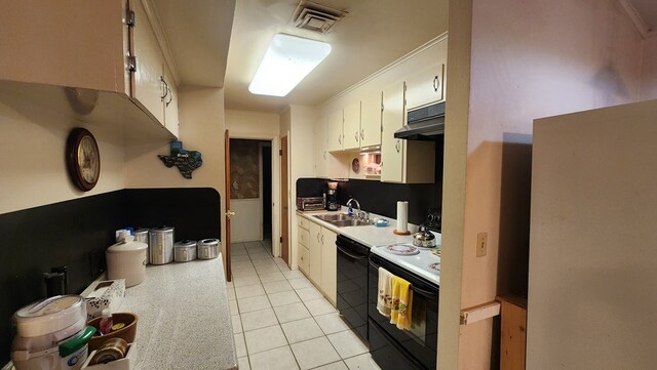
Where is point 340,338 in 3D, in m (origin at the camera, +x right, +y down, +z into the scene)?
(0.11, 1.37, 2.41)

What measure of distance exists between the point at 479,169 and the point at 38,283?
1816 millimetres

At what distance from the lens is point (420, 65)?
2129 millimetres

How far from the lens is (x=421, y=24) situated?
1754mm

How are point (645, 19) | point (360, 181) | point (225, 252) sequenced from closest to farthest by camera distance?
1. point (645, 19)
2. point (225, 252)
3. point (360, 181)

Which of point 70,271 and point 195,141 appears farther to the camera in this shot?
point 195,141

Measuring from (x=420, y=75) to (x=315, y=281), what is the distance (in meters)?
2.61

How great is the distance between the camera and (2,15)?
0.62 metres

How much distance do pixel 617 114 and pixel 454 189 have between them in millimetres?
566

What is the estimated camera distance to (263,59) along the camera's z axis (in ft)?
7.32

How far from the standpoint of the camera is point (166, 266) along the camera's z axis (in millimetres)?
1871

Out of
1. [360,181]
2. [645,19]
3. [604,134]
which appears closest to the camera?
[604,134]

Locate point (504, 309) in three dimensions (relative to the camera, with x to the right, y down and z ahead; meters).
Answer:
(0.81, 0.57, 1.25)

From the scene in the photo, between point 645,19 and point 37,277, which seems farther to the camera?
point 645,19

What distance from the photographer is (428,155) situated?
7.65 feet

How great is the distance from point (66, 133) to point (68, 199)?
0.30 m

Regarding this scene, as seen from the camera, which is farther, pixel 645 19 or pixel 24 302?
pixel 645 19

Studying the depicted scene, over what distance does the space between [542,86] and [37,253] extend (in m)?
2.31

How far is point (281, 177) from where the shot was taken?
14.8 feet

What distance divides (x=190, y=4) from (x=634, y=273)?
1948 millimetres

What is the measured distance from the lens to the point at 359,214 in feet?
11.3

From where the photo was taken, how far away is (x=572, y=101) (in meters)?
1.46

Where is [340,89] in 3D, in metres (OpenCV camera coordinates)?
(0.14, -1.14, 3.23)
